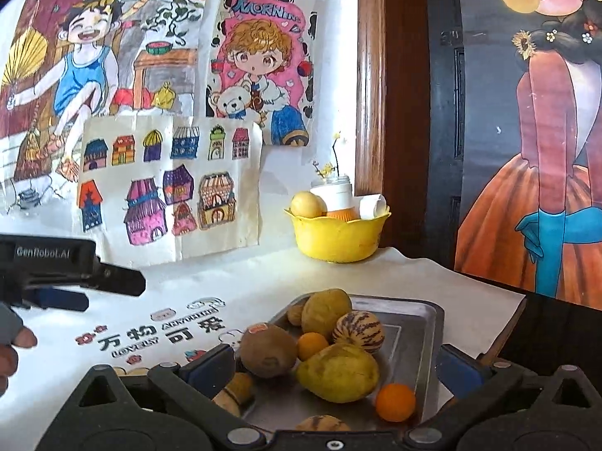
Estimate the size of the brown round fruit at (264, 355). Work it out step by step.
Physical span ~ 5.1 cm
Edges: (255, 375), (279, 327)
Span in the image = sqrt((279 - 255)**2 + (375 - 327)**2) = 54 px
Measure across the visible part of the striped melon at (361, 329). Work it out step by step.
Physical span ~ 5.0 cm
Edges: (337, 322), (384, 337)
Span in the image = sqrt((384 - 337)**2 + (337 - 322)**2) = 49 px
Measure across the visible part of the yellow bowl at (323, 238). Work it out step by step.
Physical span ~ 16.4 cm
Edges: (295, 236), (379, 235)
Span in the image = sqrt((379 - 295)**2 + (236 - 235)**2) = 84 px
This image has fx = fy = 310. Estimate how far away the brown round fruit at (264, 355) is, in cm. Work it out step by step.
Distance from the camera = focal length * physical span / span in the image = 310 * 5.1 / 54 = 29.3 cm
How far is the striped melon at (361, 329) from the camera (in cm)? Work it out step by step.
Distance from the camera = focal length * physical span / span in the image = 310 * 5.0 / 49 = 31.6 cm
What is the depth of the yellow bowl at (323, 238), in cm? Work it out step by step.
Distance from the camera = focal length * physical span / span in the image = 310 * 16.4 / 84 = 60.5 cm
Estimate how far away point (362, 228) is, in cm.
56.2
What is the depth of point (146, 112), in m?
0.398
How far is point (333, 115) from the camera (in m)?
0.683
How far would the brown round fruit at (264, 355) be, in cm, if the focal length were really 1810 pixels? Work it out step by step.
Distance from the camera = focal length * physical span / span in the image = 1810 * 5.1 / 54 = 170.9 cm
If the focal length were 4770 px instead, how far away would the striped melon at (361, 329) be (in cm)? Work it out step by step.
Distance from the camera = focal length * physical span / span in the image = 4770 * 5.0 / 49 = 486.7 cm
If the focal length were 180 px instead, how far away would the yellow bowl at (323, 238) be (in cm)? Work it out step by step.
Distance from the camera = focal length * physical span / span in the image = 180 * 16.4 / 84 = 35.1 cm
